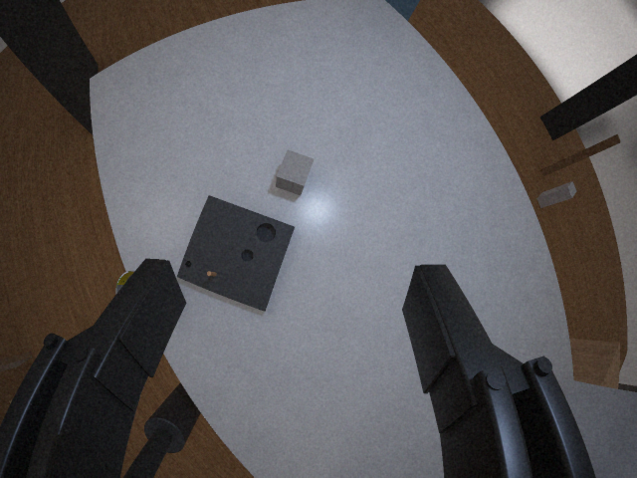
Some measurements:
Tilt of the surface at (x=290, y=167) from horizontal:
0°
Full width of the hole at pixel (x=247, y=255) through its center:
0.02 m
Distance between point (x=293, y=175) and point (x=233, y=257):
0.17 m
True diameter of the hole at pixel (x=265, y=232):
0.03 m
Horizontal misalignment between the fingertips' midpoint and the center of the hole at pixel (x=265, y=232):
0.09 m
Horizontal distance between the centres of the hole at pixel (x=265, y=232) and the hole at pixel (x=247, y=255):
0.05 m
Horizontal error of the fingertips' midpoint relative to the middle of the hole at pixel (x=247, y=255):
0.06 m
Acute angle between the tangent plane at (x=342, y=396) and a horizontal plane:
0°
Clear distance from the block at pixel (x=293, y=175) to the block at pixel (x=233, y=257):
0.06 m
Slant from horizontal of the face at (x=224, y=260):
0°
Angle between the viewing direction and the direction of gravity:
13°
